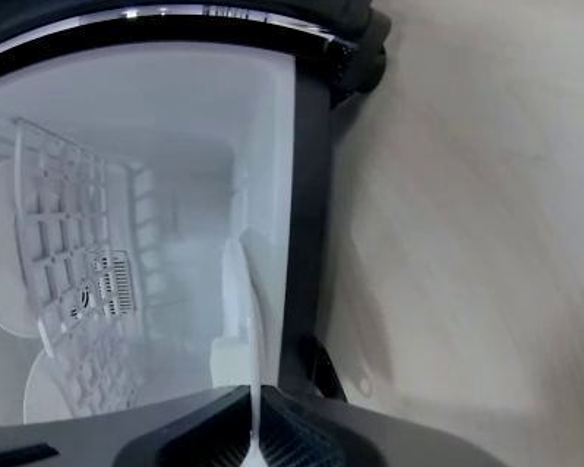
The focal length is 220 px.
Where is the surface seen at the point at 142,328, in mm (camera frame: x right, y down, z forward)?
(-226, 138, 267)

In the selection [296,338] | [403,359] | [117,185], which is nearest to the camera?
[403,359]

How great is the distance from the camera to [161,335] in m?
0.28

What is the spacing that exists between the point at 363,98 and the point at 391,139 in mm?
38

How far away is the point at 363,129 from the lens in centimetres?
13.2

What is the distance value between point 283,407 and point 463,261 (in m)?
0.09

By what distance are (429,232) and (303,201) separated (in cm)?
6.0

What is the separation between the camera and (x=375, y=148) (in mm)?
123

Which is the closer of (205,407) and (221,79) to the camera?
(205,407)

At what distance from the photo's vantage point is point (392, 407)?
0.09 meters

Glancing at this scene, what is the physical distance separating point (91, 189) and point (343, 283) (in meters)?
0.27

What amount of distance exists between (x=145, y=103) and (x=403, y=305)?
19.3 cm

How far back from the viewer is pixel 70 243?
14.9 centimetres

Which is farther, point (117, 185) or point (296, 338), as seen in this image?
point (117, 185)

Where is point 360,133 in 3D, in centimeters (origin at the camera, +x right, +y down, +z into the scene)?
(4.2, -6.1, 13.4)

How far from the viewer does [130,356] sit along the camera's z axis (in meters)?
0.25

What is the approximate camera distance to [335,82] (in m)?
0.12

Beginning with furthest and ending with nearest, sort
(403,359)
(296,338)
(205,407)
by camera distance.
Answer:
(296,338), (403,359), (205,407)

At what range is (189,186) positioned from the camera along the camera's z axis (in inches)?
10.87

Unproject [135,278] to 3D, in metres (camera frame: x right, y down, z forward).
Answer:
(-0.220, 0.057, 0.261)

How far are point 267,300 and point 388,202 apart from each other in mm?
86

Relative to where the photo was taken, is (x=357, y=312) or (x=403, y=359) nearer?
(x=403, y=359)

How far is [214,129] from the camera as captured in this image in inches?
6.80
